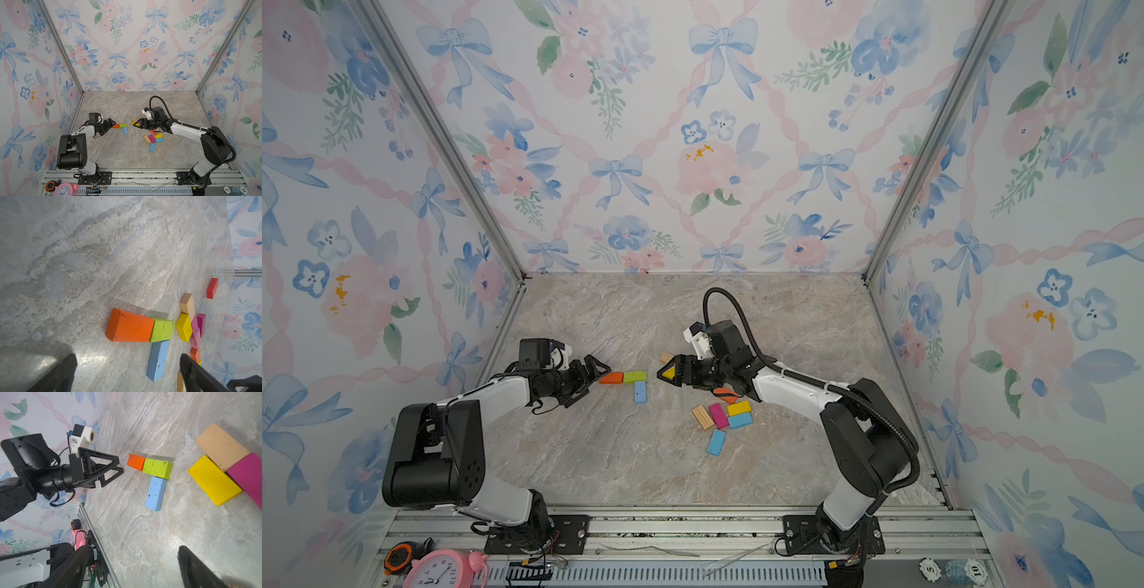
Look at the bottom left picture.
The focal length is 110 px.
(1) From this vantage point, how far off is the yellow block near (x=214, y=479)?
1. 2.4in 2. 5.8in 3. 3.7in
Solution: 2
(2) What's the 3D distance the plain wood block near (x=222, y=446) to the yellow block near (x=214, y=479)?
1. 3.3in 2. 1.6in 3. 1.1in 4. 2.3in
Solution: 2
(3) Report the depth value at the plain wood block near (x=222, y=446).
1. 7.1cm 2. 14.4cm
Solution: 2
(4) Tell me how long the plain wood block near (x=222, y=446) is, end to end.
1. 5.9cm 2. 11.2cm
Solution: 1
